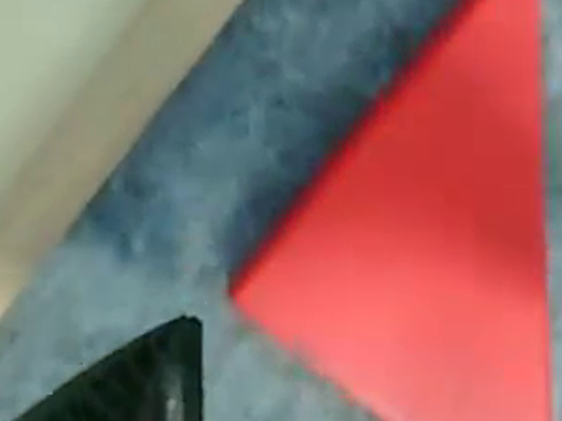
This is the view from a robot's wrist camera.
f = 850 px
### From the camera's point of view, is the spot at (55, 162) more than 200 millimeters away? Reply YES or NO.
NO

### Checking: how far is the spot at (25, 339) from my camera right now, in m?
0.133 meters

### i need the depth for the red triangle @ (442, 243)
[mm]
127 millimeters

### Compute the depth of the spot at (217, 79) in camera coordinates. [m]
0.127 meters

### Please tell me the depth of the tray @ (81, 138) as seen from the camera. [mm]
119 millimeters

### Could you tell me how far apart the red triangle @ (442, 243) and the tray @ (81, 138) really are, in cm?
5.5 centimeters

